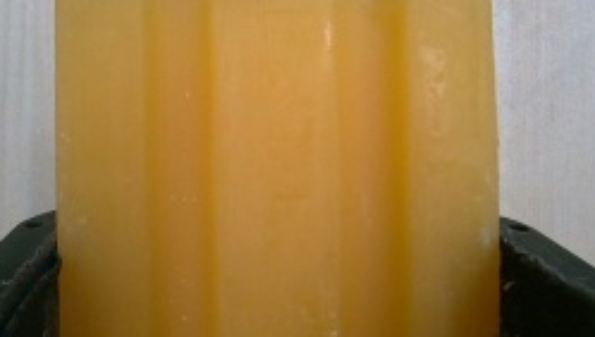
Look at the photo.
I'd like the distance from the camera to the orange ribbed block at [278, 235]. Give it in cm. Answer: Maybe 7.3 cm.
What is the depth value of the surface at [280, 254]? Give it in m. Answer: It's roughly 0.073 m from the lens.
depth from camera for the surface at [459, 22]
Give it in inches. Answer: Estimated at 3.2 in.
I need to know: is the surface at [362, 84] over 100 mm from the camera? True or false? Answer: False.
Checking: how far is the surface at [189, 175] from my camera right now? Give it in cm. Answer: The camera is 7.3 cm from the surface at [189, 175].
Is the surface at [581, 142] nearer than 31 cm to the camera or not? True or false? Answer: True.
